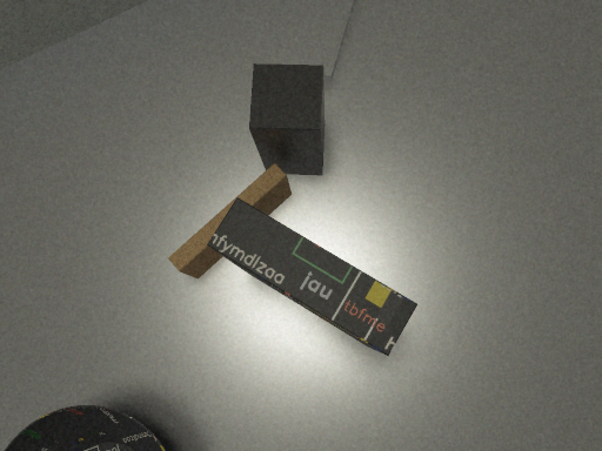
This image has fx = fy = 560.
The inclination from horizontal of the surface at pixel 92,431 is 48°.
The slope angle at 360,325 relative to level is 0°.
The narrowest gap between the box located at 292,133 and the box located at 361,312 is 58 millimetres.
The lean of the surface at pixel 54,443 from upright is 39°.
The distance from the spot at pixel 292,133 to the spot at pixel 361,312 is 138 millimetres.
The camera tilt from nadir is 11°.
